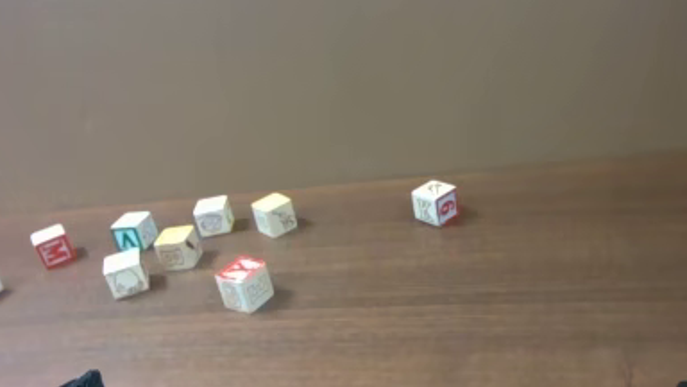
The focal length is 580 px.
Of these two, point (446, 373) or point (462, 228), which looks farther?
point (462, 228)

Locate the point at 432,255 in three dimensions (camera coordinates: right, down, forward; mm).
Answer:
(75, 52, 484)

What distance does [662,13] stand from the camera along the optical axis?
51.7 centimetres

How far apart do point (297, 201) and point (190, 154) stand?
0.145 meters

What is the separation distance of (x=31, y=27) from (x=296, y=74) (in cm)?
29.6

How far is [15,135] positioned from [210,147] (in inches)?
9.62

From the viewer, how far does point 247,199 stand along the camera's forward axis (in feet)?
2.175

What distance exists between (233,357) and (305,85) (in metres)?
0.309

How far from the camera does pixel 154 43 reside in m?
0.632

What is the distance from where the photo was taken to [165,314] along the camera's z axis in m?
0.482

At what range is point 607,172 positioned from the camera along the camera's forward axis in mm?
551

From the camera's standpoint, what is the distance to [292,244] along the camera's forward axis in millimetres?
549

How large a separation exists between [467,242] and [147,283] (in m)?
0.282

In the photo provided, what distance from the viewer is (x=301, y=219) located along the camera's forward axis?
593 millimetres

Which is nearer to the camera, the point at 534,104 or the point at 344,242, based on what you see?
the point at 344,242

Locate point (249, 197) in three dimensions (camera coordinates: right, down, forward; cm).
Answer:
(-10.5, 0.5, 66.8)

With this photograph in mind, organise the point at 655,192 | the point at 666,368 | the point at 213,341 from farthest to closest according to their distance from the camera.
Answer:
the point at 655,192, the point at 213,341, the point at 666,368

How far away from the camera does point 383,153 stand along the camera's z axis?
25.01 inches

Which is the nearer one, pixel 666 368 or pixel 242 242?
pixel 666 368

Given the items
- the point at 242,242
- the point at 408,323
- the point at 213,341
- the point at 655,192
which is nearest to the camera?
the point at 408,323

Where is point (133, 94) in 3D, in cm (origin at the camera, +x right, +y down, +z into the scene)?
(-23.3, -11.1, 66.5)

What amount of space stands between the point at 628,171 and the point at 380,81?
0.863ft

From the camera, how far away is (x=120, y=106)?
2.214ft
